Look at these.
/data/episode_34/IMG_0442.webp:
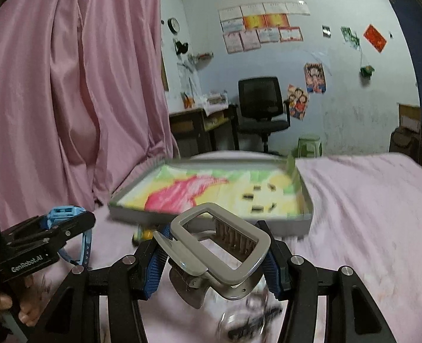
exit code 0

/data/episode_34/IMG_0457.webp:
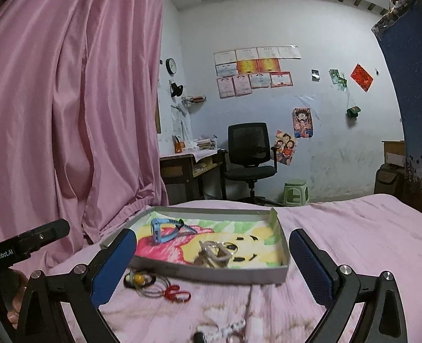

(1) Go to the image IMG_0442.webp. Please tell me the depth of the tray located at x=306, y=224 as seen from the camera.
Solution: 21.0 cm
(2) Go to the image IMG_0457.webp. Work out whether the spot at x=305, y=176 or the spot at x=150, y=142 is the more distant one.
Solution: the spot at x=305, y=176
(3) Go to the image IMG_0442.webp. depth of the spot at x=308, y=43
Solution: 148.9 cm
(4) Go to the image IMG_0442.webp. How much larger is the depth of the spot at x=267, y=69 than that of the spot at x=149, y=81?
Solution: 86.6 cm
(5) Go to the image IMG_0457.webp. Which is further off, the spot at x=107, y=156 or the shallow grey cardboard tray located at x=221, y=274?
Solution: the spot at x=107, y=156
